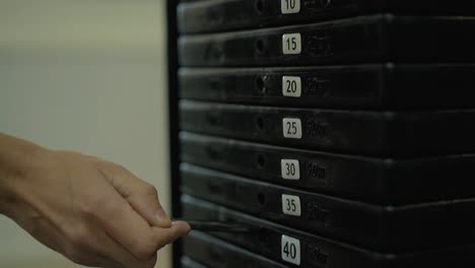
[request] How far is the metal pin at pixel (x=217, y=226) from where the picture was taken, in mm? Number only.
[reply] 735
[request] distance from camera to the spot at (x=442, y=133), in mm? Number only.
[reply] 629
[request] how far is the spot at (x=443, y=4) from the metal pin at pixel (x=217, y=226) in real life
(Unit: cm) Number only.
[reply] 21.7
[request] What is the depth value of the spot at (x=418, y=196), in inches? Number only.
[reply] 24.6
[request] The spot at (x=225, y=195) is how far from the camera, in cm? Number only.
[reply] 76.6
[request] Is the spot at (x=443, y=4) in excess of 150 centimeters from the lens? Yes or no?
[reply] No.
